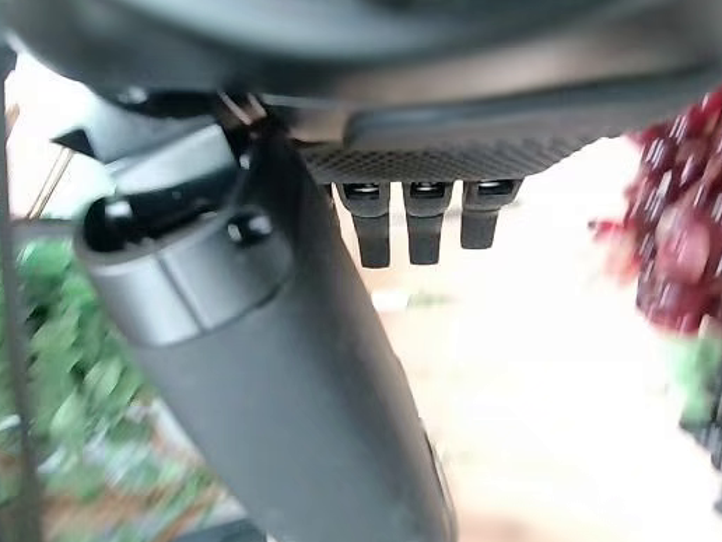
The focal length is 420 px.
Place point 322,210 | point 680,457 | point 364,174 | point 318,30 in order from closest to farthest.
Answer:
point 318,30 → point 322,210 → point 364,174 → point 680,457

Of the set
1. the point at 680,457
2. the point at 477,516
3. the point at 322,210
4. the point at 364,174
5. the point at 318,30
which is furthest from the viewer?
the point at 477,516

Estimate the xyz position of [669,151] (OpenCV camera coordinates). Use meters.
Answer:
(0.156, -0.060, 0.216)

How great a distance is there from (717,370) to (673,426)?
0.04 m

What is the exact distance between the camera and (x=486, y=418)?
293mm

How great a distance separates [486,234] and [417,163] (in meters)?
0.09

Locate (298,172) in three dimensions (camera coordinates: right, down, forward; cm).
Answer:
(-0.9, -1.4, 6.2)

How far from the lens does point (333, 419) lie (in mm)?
66

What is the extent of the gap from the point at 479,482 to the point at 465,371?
0.08m

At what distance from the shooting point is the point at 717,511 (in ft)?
0.66

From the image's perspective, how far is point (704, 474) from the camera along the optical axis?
8.68 inches

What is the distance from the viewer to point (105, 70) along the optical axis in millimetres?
48

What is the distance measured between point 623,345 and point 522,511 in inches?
5.40

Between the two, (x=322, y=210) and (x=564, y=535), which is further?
(x=564, y=535)

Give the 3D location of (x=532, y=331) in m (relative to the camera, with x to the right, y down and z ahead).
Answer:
(0.110, 0.039, 0.267)

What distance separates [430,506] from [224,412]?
0.172ft

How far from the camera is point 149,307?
0.173 feet

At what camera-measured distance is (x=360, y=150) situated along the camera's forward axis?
0.234 ft

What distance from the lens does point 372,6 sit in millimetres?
43

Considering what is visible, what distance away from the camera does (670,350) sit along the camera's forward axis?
0.733 feet

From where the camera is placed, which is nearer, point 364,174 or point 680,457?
point 364,174

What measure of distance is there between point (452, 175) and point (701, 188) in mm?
191

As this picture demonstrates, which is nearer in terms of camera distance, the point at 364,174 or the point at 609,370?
the point at 364,174
